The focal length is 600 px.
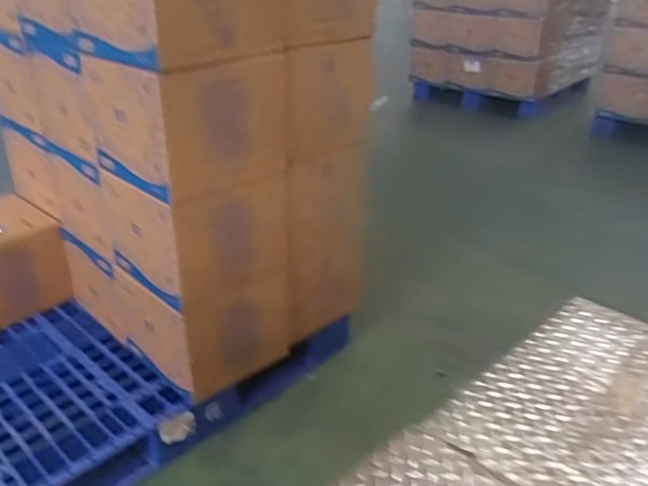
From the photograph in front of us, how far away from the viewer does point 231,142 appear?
1428 millimetres

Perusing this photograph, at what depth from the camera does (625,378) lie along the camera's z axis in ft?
4.10

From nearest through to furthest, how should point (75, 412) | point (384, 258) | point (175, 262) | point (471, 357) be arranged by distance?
1. point (175, 262)
2. point (75, 412)
3. point (384, 258)
4. point (471, 357)

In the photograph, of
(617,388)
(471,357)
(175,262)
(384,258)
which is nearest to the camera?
(617,388)

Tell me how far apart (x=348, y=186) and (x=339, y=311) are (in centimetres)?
42.0

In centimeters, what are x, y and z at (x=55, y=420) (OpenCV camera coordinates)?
(-69.9, 46.2, 154.5)

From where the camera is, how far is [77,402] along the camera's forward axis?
5.266 ft

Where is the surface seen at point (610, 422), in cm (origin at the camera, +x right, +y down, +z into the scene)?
(52.9, 33.3, 113.4)

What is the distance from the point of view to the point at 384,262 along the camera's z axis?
2.04m

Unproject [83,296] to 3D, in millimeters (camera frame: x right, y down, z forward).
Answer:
(-760, 167, 1878)

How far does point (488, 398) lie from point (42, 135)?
1.42 metres

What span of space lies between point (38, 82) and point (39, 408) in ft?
2.91

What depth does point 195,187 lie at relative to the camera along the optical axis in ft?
4.45

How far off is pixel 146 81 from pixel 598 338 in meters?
1.12

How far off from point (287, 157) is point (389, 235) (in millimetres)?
572

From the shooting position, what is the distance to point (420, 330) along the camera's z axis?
85.82 inches

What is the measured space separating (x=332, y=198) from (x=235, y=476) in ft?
2.66

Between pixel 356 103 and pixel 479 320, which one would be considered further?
pixel 479 320

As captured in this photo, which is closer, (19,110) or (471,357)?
(19,110)

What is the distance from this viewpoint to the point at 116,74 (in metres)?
1.27

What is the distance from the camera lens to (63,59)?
1464 mm

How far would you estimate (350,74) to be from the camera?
5.488 feet

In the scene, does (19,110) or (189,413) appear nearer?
(189,413)
